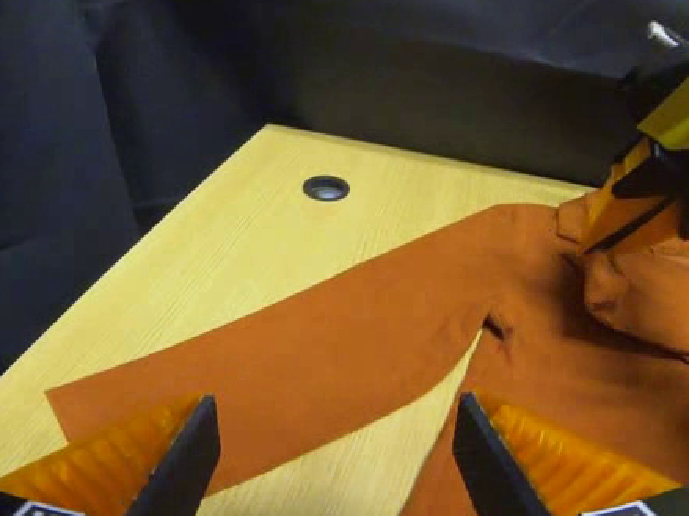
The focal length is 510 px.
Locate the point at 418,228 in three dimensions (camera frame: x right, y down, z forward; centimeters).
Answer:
(7.9, -3.6, 53.5)

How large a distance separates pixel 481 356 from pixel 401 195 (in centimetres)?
27.1

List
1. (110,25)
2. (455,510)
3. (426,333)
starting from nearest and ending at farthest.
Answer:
(455,510) → (426,333) → (110,25)

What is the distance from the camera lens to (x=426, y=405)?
34.6 centimetres

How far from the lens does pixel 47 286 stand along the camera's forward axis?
2.290 ft

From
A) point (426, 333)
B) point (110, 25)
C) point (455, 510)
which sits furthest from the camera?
point (110, 25)

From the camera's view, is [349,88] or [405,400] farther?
[349,88]

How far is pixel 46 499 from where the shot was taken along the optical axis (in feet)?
0.275

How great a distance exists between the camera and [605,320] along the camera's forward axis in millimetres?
400

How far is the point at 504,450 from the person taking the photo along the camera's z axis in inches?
4.50

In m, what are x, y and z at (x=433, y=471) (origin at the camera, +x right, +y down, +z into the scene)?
(0.057, 0.159, 0.297)

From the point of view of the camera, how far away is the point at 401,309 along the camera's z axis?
1.389ft

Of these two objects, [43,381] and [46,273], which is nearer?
[43,381]

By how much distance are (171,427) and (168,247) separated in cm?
37.2

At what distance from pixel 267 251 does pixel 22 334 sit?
1.719ft

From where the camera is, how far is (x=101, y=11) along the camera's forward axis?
21.74 inches

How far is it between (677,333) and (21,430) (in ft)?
1.812

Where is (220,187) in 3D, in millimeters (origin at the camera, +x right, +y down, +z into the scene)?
(-147, -93, 576)

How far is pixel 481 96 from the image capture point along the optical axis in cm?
56.9

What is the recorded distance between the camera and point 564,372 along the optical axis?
37.2 centimetres

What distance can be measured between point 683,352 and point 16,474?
47.9cm

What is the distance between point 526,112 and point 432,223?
0.673ft
